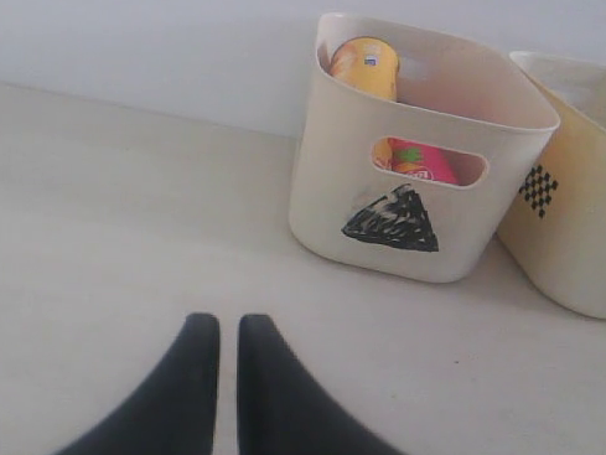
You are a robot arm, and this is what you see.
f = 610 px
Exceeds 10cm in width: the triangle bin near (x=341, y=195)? yes
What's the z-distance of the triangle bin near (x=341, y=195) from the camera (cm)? The triangle bin near (x=341, y=195) sits about 44.6cm away.
